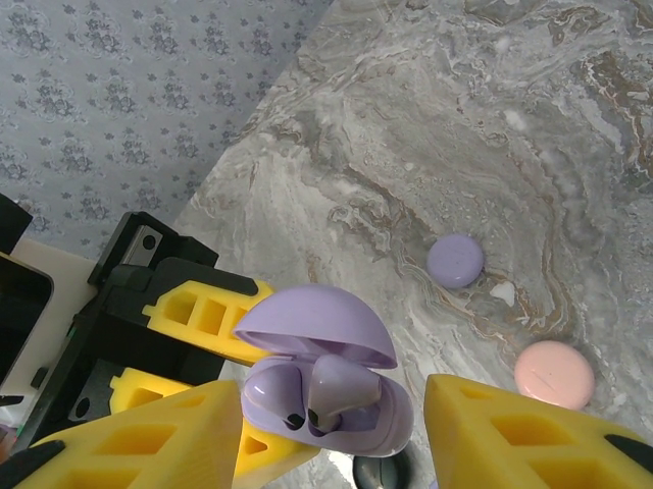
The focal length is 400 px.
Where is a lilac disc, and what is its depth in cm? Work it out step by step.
Position in the image: (454, 264)
Edges: (428, 261), (483, 261)
Size in pixels = 483 - 428 = 55 px
Physical size: about 4.7 cm
Distance from the camera = focal length * physical size / size in pixels = 400 * 4.7 / 55 = 34.2 cm
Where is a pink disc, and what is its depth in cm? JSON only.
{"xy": [554, 374], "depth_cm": 27.1}
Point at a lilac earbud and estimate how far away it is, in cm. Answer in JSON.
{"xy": [343, 386], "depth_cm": 9.0}
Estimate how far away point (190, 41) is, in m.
0.636
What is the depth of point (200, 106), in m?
0.688
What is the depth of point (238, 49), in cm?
68.6
